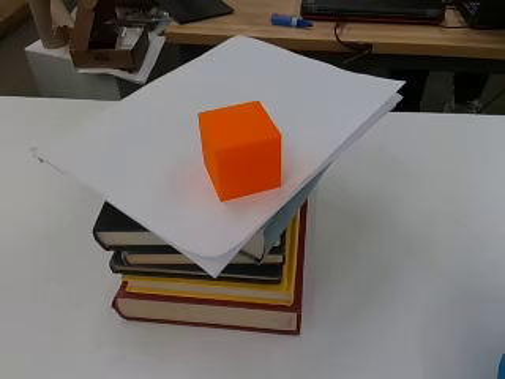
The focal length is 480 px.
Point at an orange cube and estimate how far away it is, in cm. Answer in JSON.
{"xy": [239, 149], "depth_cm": 33.3}
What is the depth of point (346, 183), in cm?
62.0
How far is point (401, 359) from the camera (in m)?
0.445
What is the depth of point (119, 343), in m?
0.468
